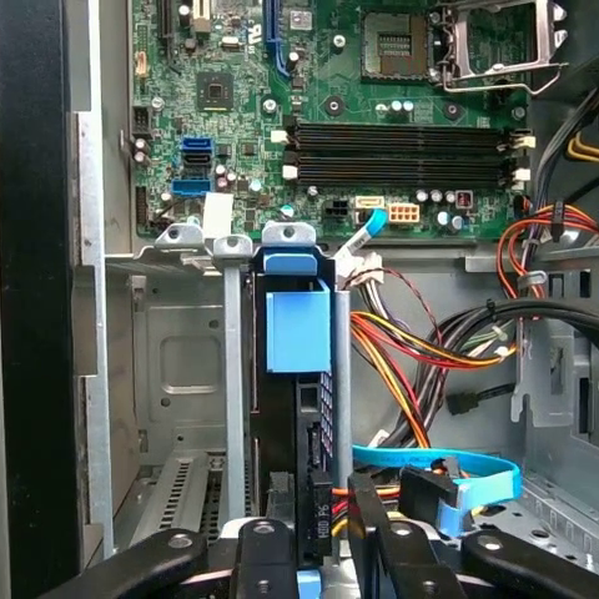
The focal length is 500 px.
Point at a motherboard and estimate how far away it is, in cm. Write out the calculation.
Location: (306, 111)
Opposite edges: (132, 120), (525, 120)
Span in the image = 525 - 132 = 393 px
Physical span ~ 24.0 cm
Depth = focal length * physical span / span in the image = 500 * 24.0 / 393 = 30.5 cm
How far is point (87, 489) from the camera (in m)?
0.143
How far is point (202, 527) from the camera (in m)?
0.211
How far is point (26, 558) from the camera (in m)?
0.136
